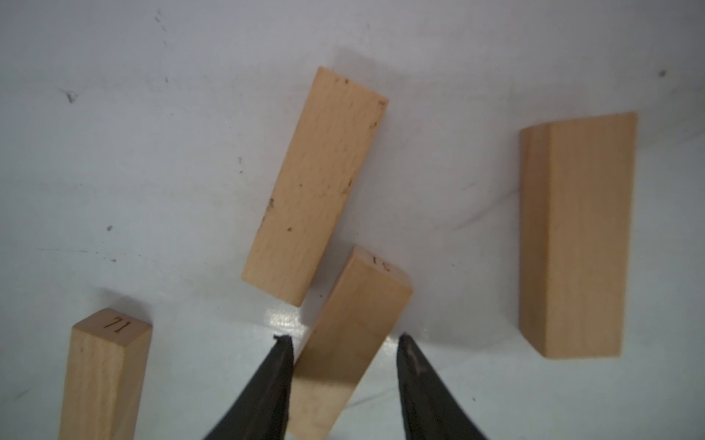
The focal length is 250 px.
Looking at the block at (343, 109), how wide is it?
Answer: About 24 millimeters across.
length the block at (343, 109) please
Answer: I'd put the block at (343, 109) at 74 millimeters.
So how far away from us is the block at (343, 109) in this picture?
Answer: Estimated at 79 millimeters.
